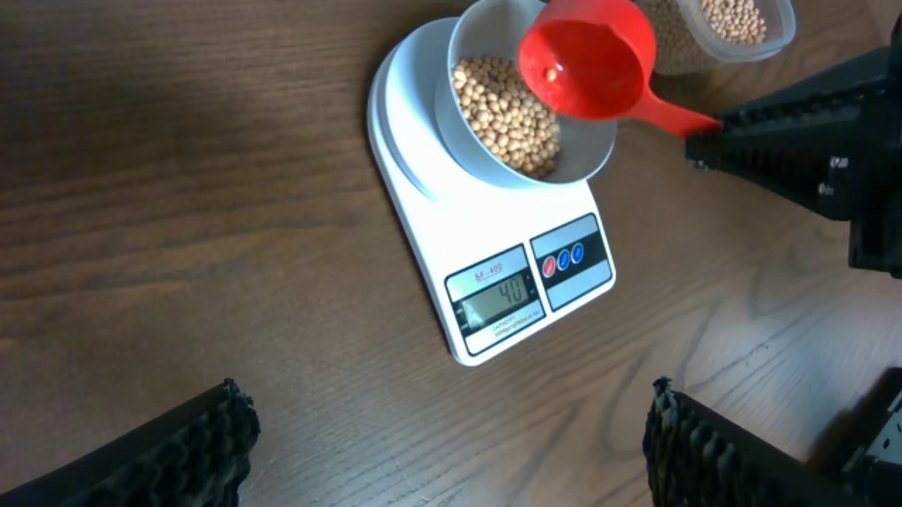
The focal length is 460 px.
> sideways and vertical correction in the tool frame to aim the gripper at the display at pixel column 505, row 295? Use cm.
Right: 3.5 cm, down: 9.1 cm.
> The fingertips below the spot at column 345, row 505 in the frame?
No.
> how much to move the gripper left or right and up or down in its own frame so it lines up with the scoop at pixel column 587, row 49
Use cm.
Right: 6.4 cm, up: 6.4 cm.
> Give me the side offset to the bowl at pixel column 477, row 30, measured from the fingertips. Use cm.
Right: 1.4 cm.
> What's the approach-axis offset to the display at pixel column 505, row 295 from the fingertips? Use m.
Around 0.197 m.
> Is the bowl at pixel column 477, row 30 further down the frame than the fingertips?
No.
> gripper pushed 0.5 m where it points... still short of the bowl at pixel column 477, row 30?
No.
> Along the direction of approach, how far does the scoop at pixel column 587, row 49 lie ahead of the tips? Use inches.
Around 6.6 in.
